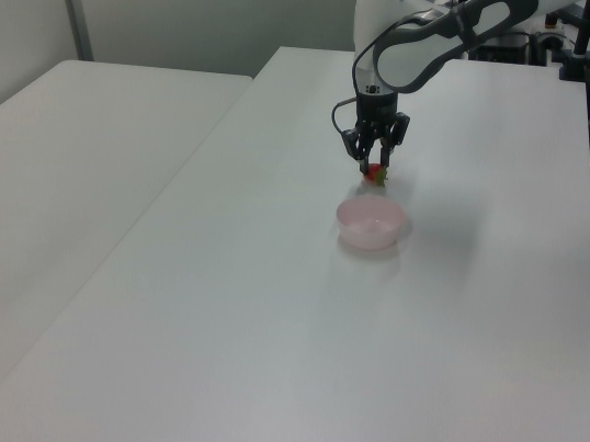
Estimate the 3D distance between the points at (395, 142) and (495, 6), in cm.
40.2
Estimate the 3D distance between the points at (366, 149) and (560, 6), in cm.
43.1
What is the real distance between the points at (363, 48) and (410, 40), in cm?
14.7
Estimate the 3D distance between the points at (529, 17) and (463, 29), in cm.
8.6
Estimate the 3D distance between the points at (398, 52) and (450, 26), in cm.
8.3
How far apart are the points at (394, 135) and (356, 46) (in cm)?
22.5
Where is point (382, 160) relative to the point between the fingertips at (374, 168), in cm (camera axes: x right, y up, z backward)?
1.6, 1.6, -0.5
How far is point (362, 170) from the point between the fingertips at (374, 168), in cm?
3.5
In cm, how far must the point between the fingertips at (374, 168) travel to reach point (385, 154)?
3.6
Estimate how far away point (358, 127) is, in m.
1.243
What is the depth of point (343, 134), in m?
1.249
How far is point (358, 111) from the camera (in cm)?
123.1
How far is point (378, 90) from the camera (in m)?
1.170
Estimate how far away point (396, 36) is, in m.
1.014
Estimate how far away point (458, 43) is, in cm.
96.7
